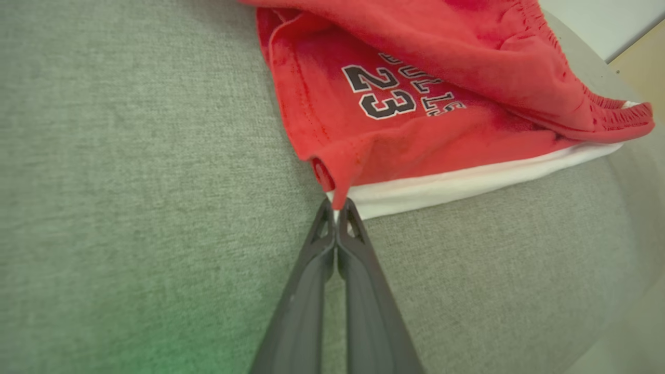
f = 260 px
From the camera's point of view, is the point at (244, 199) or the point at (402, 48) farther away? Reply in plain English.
Depth comparison of the point at (402, 48) and the point at (244, 199): the farther is the point at (402, 48).
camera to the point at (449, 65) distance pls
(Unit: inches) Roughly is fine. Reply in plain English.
The range from the camera to the point at (449, 65) is 5 in.
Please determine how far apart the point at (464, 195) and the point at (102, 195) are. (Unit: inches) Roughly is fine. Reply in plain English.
In the real scene, the point at (464, 195) and the point at (102, 195) are separated by 6 in, point to point.
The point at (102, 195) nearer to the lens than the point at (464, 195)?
Yes.
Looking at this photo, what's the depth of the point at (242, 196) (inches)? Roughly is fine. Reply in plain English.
Judging by eye, the point at (242, 196) is 4 in from the camera.
